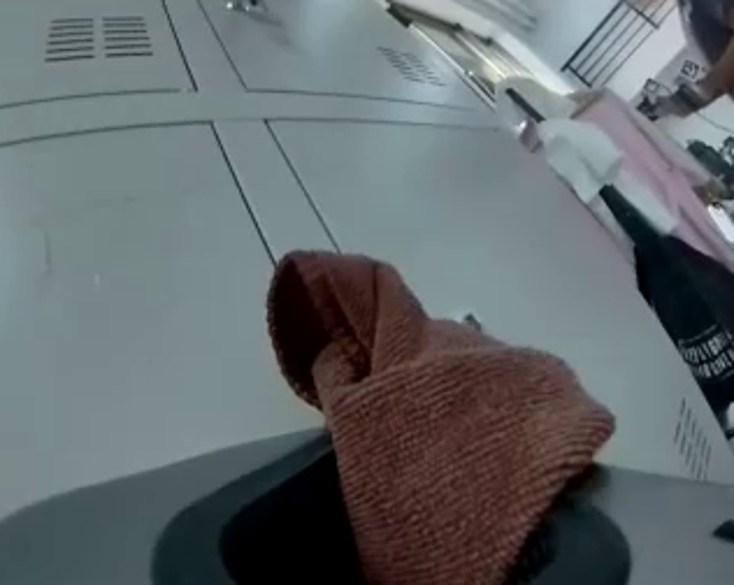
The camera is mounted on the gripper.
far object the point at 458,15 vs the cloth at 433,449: the point at 458,15
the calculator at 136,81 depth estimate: not visible
